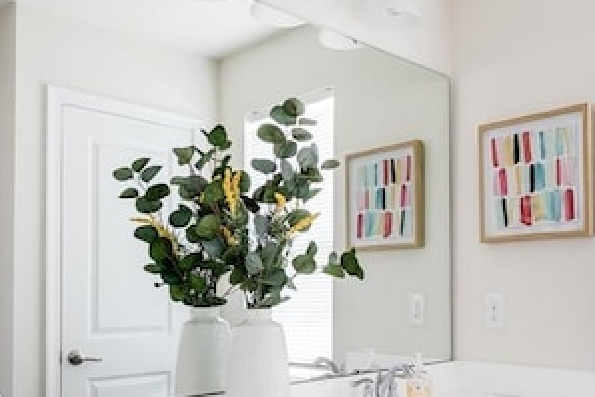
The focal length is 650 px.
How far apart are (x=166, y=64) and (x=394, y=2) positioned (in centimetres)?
70

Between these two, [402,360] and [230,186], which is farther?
[402,360]

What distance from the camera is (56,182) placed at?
4.89 feet

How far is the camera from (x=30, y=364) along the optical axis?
140 centimetres

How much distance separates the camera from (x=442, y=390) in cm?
206

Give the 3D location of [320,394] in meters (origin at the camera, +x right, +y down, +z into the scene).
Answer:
(0.06, 0.55, 1.80)

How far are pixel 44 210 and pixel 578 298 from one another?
1.41 metres

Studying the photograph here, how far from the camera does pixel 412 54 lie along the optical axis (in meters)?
2.17

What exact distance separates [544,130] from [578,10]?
0.37 m

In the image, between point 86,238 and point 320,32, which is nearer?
point 86,238

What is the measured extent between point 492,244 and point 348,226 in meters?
0.49

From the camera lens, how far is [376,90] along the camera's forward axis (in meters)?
2.08

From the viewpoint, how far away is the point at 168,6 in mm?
1674

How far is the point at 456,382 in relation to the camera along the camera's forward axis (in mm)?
2098

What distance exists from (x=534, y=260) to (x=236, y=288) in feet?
3.14

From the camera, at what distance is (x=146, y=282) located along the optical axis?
5.07ft

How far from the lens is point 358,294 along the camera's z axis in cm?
195

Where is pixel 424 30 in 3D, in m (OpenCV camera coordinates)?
(0.43, -0.56, 2.22)

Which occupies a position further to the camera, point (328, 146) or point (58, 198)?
point (328, 146)

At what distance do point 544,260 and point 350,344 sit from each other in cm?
66

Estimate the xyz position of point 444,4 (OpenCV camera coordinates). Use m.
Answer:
(0.52, -0.67, 2.30)
